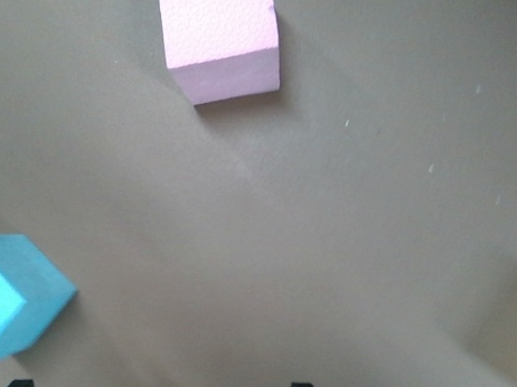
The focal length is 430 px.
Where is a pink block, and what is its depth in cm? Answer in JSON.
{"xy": [216, 29], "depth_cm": 22.8}
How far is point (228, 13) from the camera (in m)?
0.23
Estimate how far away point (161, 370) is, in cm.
30.2
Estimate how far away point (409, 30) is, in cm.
26.8
